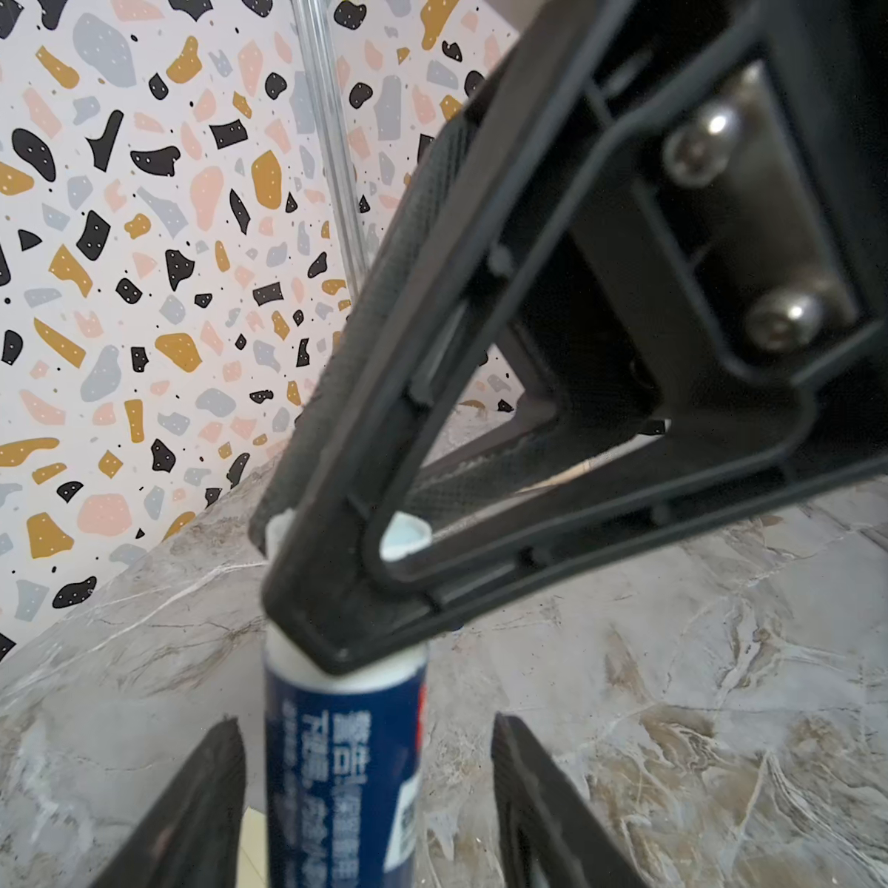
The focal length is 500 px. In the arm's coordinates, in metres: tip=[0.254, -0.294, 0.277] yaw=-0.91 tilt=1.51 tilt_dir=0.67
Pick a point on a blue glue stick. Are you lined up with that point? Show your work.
Blue glue stick: pixel (342, 777)
Where the gripper would land if it went straight down: below the picture
Offset right in the picture ≈ 0.001 m
Offset up in the picture ≈ -0.018 m, ignoring height (the point only appears above the landing spot because of the viewpoint)
Picture right, in the arm's axes = (cos(yaw), sin(yaw)) = (cos(-0.91), sin(-0.91)) = (0.614, -0.790)
Picture up, in the arm's axes = (-sin(yaw), cos(yaw)) = (0.790, 0.614)
Move = offset right × picture right + offset up × picture up = 0.001 × (0.614, -0.790) + (-0.018) × (0.790, 0.614) = (-0.014, -0.012) m
Goal = tip + move = (0.254, -0.294) + (-0.014, -0.012) = (0.240, -0.306) m
Distance to move = √((-0.014)² + (-0.012)²) = 0.018 m
Lined up (within 0.02 m)? 0.018 < 0.02, so yes
